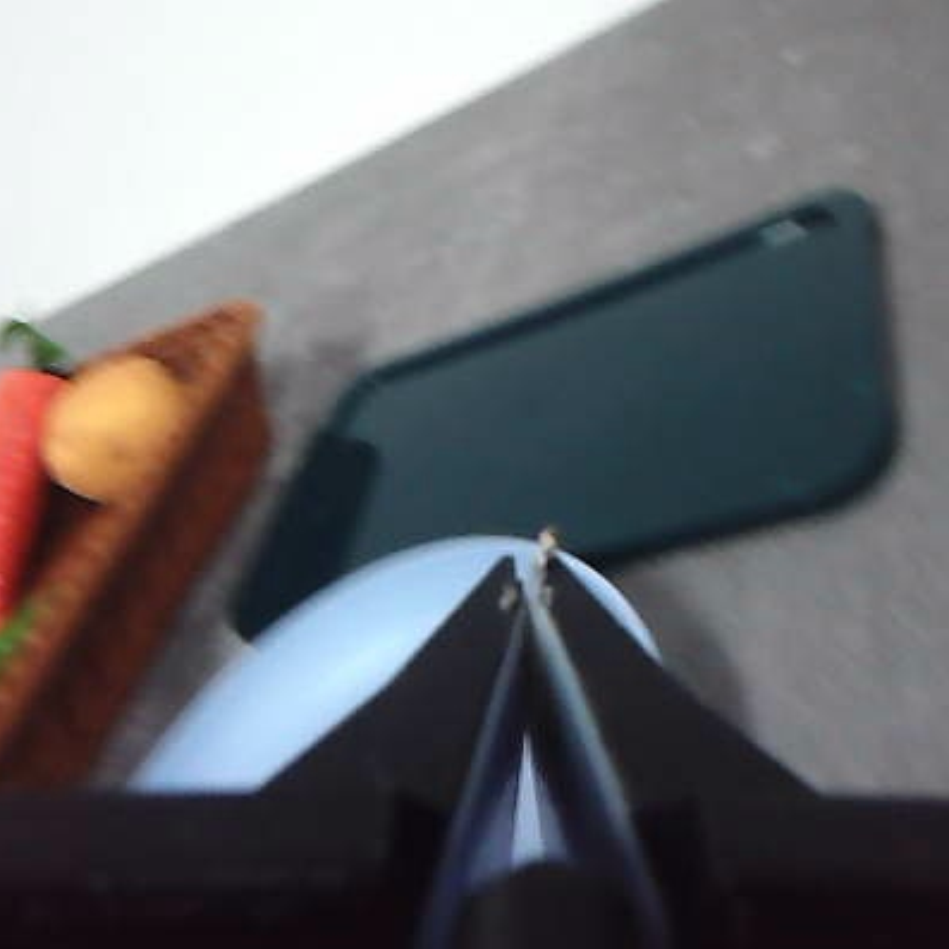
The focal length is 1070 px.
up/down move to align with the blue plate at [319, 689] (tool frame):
Down 0.158 m.
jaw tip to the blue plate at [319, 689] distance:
0.263 m.
